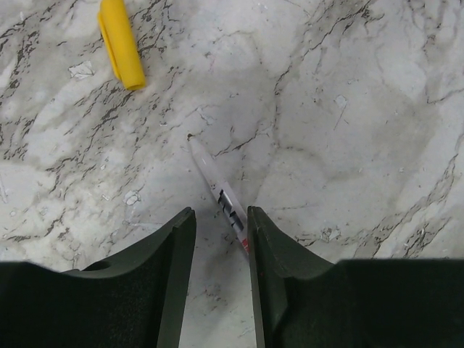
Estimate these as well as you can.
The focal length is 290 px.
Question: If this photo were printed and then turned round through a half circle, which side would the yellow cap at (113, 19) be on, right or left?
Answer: Right

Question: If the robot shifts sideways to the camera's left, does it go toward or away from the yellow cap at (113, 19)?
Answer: Toward

